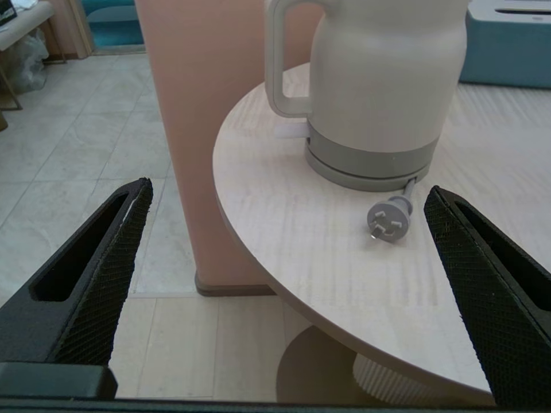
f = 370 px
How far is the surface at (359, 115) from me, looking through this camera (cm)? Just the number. 33.9
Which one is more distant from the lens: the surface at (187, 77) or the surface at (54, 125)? surface at (54, 125)
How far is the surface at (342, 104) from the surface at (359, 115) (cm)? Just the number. 1.7
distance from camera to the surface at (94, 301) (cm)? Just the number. 8.2
